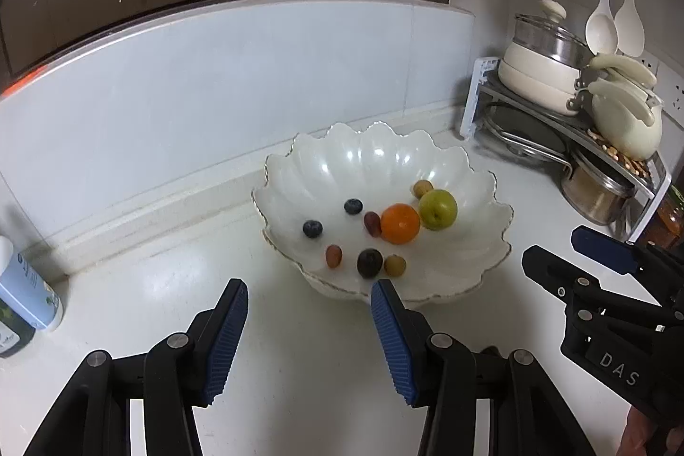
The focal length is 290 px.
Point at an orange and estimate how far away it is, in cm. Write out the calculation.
Location: (400, 221)
Opposite edges: (400, 203), (400, 244)
Size in pixels = 244 - 203 = 41 px
Actual size ≈ 4.4 cm
Depth = focal length * actual size / size in pixels = 290 * 4.4 / 41 = 31.1 cm
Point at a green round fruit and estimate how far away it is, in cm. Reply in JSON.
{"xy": [437, 208], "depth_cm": 30.6}
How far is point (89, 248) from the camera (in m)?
0.30
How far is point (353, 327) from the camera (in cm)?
25.7
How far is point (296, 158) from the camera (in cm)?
36.4
